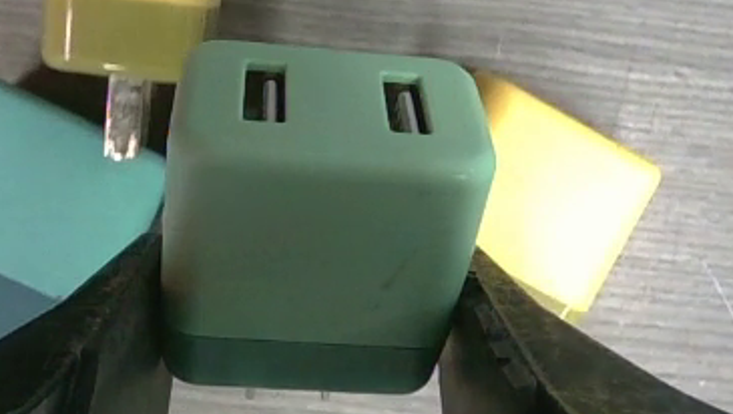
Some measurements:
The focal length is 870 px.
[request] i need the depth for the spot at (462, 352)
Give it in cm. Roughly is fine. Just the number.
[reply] 11
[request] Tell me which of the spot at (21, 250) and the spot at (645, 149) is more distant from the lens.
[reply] spot at (645, 149)
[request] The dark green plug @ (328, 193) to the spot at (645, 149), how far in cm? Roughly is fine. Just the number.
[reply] 11
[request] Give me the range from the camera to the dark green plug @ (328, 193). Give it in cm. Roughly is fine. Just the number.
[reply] 10
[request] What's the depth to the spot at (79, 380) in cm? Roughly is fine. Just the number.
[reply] 9
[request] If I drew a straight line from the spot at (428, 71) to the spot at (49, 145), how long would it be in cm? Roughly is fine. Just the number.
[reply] 8
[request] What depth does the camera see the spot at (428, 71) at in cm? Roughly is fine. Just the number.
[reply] 12
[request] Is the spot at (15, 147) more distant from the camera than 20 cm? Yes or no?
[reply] No
